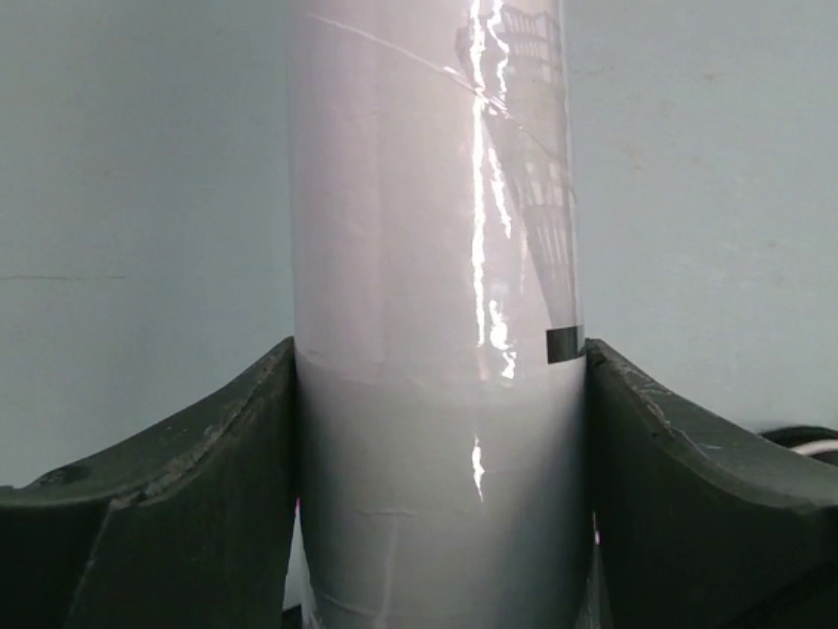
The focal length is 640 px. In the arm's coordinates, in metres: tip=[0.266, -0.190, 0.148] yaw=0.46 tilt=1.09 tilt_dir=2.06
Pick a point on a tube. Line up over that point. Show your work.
Tube: at (433, 215)
Spot straight below the gripper: (448, 351)
Error right in the picture ≈ 0.000 m
Error up in the picture ≈ 0.019 m
Picture right, in the arm's axes = (cos(yaw), sin(yaw)) = (cos(0.46), sin(0.46)) = (0.896, 0.444)
Picture up, in the arm's axes = (-sin(yaw), cos(yaw)) = (-0.444, 0.896)
Move = error right × picture right + error up × picture up = 0.000 × (0.896, 0.444) + 0.019 × (-0.444, 0.896) = (-0.008, 0.017) m
Target = tip + move = (0.266, -0.190) + (-0.008, 0.017) = (0.258, -0.173) m
Distance to move = √((-0.008)² + 0.017²) = 0.019 m
Lined up to begin with (within 0.02 m)? 0.019 < 0.02, so yes
